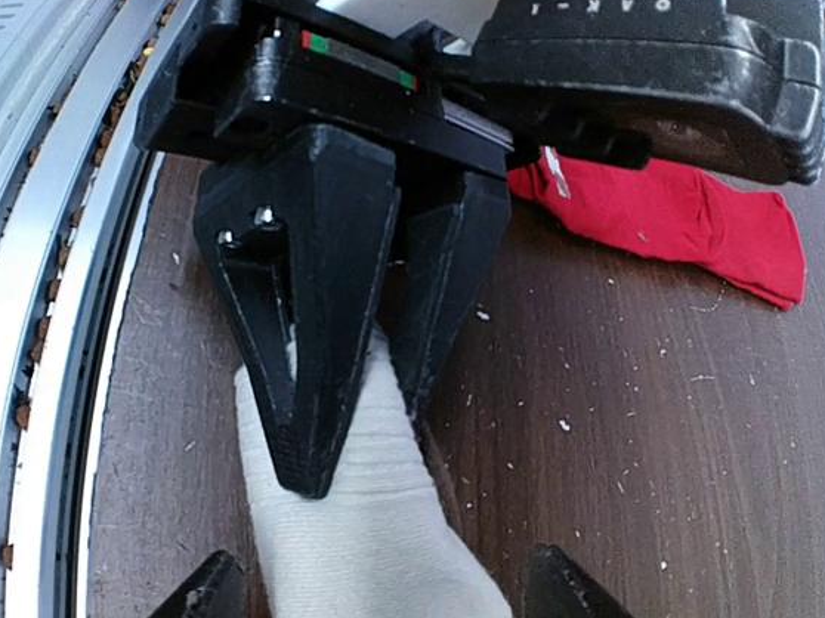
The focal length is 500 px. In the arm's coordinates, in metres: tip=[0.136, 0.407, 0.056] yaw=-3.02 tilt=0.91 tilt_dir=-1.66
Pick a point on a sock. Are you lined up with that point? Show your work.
Sock: at (370, 578)
Spot straight below the gripper: (382, 577)
Gap right in the image ~ -0.002 m
Gap up in the image ~ -0.001 m
Image right, in the arm's axes = (cos(yaw), sin(yaw)) = (cos(-3.02), sin(-3.02)) = (-0.993, -0.121)
Image up, in the arm's axes = (-sin(yaw), cos(yaw)) = (0.121, -0.993)
Move = gap right * image right + gap up * image up = -0.002 * (-0.993, -0.121) + (-0.001) * (0.121, -0.993) = (0.002, 0.001) m
Goal = tip + move = (0.136, 0.407) + (0.002, 0.001) = (0.138, 0.408) m
Length of the move = sqrt(0.002**2 + 0.001**2) = 0.002 m
Lined up (within 0.02 m)? 0.002 < 0.02, so yes
